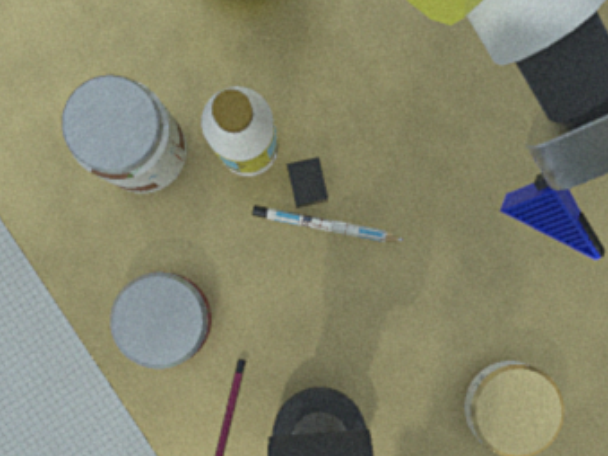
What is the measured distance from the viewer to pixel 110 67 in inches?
27.03

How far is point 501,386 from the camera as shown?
62.4 centimetres

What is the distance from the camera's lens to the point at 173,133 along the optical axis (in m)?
0.609

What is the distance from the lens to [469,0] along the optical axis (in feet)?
1.041

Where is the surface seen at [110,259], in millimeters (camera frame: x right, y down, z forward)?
(-177, 30, 672)

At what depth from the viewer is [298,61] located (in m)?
0.685

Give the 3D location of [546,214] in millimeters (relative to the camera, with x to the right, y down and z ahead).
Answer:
(136, -7, 398)

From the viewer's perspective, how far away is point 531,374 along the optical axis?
0.624 meters

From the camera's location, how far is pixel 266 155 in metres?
0.620

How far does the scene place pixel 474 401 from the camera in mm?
625

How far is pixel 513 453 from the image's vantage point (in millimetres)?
619
